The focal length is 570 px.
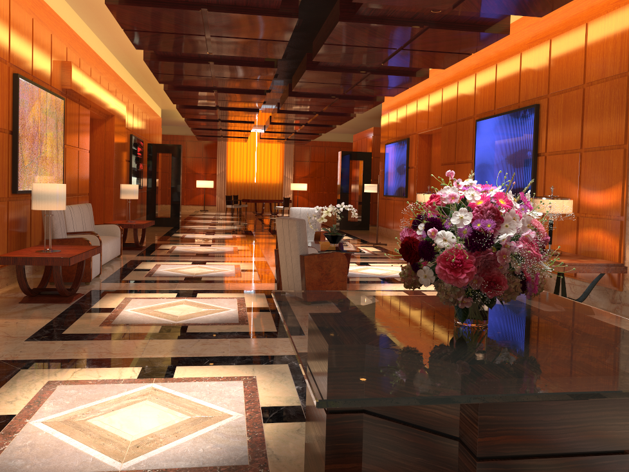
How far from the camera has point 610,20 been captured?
21.2 ft

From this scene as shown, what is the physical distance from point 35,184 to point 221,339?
2.78 meters

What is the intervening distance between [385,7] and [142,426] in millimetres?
5141

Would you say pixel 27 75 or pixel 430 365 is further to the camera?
pixel 27 75

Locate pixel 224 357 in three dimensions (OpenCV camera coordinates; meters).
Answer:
(-0.68, 0.92, 4.37)

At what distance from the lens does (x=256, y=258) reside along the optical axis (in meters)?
10.3

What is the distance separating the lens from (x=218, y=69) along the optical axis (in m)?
9.65

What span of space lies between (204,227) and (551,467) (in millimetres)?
16032

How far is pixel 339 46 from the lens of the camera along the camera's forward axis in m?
7.81

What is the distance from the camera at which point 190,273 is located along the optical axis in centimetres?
840

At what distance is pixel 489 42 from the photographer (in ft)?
24.0

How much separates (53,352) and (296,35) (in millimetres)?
7919

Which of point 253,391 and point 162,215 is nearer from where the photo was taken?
point 253,391

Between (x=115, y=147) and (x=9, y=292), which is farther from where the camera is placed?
(x=115, y=147)

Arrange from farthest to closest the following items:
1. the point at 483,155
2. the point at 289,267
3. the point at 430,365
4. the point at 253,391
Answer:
the point at 483,155 > the point at 289,267 > the point at 253,391 > the point at 430,365

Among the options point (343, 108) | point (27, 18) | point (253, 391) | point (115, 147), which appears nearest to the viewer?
point (253, 391)

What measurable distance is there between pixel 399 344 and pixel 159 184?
20733 mm

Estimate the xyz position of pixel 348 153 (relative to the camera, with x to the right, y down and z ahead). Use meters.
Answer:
(1.09, -2.61, 17.89)

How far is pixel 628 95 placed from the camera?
6.19 metres

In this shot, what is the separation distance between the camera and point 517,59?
857cm

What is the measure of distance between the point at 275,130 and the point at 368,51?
12.2 metres

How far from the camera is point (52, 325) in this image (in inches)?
204

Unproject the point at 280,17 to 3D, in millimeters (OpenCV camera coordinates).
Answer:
(-394, -2547, 6542)
